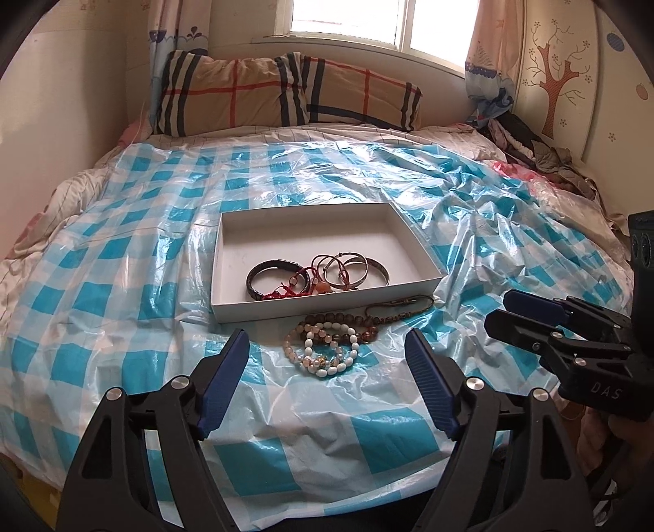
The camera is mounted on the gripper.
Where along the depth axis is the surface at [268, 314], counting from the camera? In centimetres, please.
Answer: 27.4cm
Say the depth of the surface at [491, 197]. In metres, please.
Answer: 0.536m
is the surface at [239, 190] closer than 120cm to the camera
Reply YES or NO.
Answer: YES
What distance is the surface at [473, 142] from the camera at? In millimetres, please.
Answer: 961mm
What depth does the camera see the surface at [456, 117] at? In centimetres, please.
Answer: 112.6cm
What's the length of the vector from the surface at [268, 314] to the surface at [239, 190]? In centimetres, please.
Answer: 34.1cm
